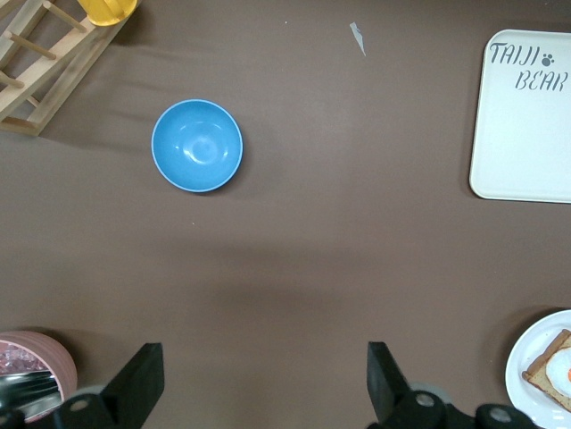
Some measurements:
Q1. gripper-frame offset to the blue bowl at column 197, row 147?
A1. 13.4 cm to the left, 14.1 cm up, 39.5 cm forward

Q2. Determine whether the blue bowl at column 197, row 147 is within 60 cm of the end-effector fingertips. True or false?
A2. true

